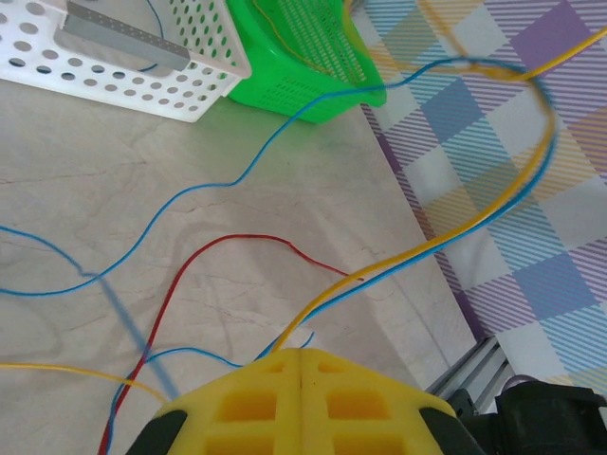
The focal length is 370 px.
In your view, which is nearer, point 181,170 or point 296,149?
point 181,170

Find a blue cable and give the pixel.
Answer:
[395, 268]

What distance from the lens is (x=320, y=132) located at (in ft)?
1.788

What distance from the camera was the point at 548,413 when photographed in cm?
31.4

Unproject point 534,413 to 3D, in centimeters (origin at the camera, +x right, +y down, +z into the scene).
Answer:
(20.5, 16.0, 31.9)

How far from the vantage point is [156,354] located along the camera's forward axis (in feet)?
0.789

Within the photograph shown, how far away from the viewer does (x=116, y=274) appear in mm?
246

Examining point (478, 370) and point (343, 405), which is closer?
point (343, 405)

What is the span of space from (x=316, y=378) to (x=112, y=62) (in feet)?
0.910

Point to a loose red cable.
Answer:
(237, 236)

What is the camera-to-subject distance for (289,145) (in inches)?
18.52

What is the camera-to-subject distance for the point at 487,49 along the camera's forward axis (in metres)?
0.643

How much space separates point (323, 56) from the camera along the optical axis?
1.864 feet

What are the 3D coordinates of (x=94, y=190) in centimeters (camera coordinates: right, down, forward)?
(-14.4, -2.7, 26.2)

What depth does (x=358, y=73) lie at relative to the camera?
21.18 inches

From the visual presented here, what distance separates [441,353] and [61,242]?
46.2 centimetres

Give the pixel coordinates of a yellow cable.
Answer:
(442, 239)

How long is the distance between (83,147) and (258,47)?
0.584 ft

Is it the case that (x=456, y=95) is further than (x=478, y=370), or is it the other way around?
(x=456, y=95)

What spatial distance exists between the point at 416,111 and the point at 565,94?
0.791 feet
